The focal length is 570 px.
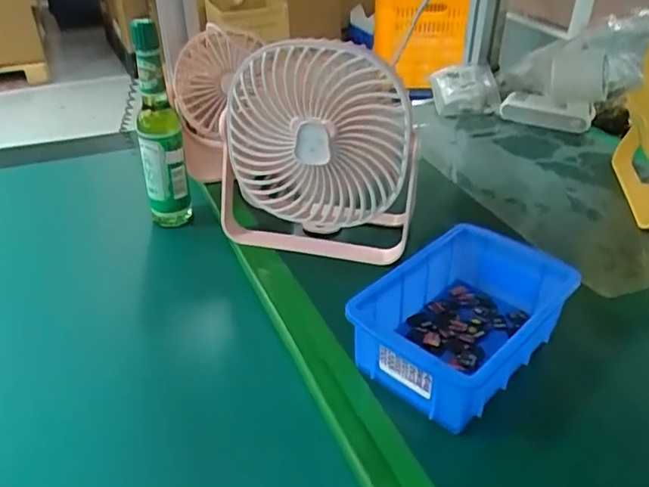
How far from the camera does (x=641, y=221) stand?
51.8 cm

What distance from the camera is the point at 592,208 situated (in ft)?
1.821

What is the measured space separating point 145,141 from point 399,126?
0.215 m

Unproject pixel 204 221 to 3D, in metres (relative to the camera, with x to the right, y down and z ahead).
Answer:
(-0.115, -0.021, 0.549)

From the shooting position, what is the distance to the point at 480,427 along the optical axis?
0.346 metres

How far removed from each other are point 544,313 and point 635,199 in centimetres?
27.8

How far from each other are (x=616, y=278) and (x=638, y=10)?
412mm

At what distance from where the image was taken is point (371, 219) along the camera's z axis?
19.48 inches

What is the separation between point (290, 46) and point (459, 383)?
24.9 cm

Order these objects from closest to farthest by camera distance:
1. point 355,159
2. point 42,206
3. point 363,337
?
point 363,337 → point 355,159 → point 42,206

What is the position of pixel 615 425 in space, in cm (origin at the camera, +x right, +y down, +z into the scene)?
(17.7, 11.0, 34.7)

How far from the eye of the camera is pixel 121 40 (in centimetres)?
230.0

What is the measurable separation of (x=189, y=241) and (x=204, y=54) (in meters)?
0.174

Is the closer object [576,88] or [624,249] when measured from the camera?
[624,249]

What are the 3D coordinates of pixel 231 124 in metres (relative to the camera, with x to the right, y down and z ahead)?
(-0.074, -0.094, 0.452)

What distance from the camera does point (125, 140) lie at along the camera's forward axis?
669 mm

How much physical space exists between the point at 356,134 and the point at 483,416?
21.9cm

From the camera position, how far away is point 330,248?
1.616 feet

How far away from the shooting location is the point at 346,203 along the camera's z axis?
51.0cm

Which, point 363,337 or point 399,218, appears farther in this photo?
point 399,218

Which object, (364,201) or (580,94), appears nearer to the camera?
(364,201)

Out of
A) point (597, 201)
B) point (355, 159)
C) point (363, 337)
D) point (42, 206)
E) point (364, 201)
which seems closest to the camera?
point (363, 337)

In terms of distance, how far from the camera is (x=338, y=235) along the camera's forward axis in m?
0.512
